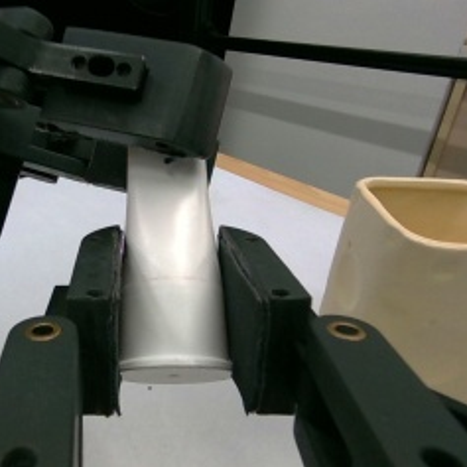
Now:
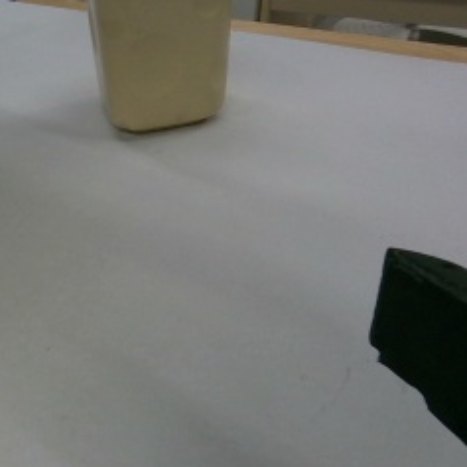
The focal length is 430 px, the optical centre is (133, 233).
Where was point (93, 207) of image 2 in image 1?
out of view
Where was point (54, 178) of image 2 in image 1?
[268, 451]
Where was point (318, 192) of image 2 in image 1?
out of view
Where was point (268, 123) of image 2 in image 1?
out of view
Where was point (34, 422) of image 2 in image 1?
out of view
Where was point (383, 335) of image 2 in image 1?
on the gripper
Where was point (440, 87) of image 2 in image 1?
out of view
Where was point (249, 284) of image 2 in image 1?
out of view
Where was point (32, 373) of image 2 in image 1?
out of view
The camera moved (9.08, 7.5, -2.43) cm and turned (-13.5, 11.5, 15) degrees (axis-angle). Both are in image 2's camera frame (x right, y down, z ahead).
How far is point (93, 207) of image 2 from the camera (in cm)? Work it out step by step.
Same point in image 1: out of view, so can't triangulate
Depth ≈ 24.2 cm
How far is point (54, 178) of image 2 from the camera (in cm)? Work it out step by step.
Same point in image 1: (268, 451)
Lens distortion: small
Corrected for the turn = (268, 451) rotated by (13.5, -11.5, -15) degrees = (205, 303)
Disparity in x = 205 − 54 = 151 px
Pixels from centre = 205 − 133 = 72 px
Depth = (focal length × move right − pixels from centre × move ahead) / disparity = (430 × 9.08 − 72 × (-2.43)) / 151 = (3904.4 − (-174.96)) / 151 = 4079.36 / 151 = 27.0 cm
